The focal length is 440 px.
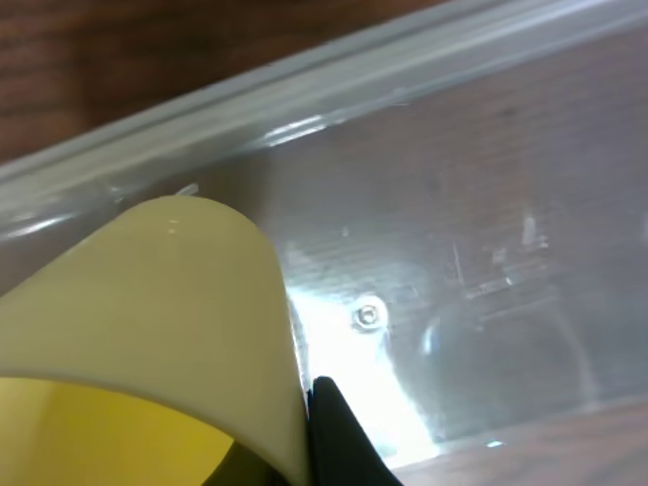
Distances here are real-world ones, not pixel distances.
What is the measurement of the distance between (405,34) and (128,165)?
0.11 metres

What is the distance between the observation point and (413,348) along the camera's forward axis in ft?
0.64

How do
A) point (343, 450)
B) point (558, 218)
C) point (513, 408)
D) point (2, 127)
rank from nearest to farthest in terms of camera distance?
point (343, 450) < point (2, 127) < point (558, 218) < point (513, 408)

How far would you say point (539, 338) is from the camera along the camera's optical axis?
7.75 inches

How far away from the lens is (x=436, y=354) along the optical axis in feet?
0.64

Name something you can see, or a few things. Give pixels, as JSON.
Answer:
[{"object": "yellow cup", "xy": [127, 353]}]

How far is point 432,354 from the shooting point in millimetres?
195

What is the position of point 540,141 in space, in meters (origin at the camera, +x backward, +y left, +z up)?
(-0.173, -0.082, 0.039)

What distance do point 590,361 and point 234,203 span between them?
6.72 inches

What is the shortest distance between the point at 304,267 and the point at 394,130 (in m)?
0.06

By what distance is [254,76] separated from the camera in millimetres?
158

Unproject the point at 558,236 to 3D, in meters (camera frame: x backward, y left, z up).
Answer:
(-0.184, -0.095, 0.003)

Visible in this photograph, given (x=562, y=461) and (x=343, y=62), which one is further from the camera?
(x=562, y=461)

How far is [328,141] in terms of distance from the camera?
0.17m

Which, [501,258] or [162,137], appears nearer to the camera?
[162,137]

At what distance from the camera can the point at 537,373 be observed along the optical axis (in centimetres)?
20.2

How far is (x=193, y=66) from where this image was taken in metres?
0.16

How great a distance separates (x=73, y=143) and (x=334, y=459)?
0.15 m
